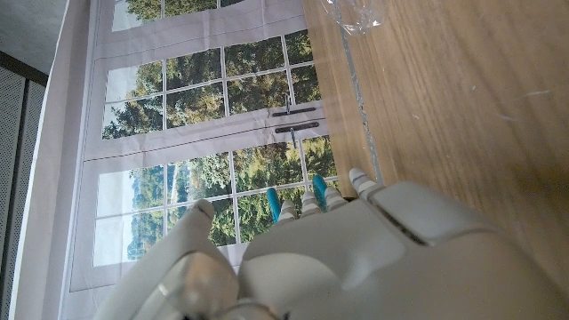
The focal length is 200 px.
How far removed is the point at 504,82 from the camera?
96 millimetres

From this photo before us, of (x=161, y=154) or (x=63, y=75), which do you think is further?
(x=63, y=75)

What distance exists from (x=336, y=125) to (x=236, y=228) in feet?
1.128

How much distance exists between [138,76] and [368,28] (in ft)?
2.366

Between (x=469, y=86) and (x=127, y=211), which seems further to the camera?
(x=127, y=211)

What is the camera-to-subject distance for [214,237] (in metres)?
0.519

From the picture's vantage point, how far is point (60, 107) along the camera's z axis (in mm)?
636

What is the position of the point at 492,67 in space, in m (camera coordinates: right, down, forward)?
(0.108, -0.046, 0.101)

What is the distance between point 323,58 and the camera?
0.475 m

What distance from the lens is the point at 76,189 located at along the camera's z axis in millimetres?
577

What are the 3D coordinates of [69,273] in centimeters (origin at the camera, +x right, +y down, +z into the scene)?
(-55.6, 26.3, 52.3)

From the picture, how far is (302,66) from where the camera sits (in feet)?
1.977

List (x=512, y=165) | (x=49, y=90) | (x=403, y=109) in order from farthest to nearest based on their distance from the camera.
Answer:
1. (x=49, y=90)
2. (x=403, y=109)
3. (x=512, y=165)

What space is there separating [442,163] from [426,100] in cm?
4.5

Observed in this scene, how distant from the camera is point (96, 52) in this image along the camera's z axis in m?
0.689

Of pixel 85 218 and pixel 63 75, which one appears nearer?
pixel 85 218

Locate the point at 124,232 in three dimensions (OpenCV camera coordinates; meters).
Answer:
(-0.424, 0.169, 0.540)

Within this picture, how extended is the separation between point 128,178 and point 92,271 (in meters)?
0.235

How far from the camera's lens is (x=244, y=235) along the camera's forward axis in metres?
0.516

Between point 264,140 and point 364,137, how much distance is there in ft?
1.042

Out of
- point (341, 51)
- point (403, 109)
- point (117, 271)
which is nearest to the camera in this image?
point (403, 109)

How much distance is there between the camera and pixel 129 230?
1.774ft

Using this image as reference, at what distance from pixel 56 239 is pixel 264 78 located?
2.347 ft
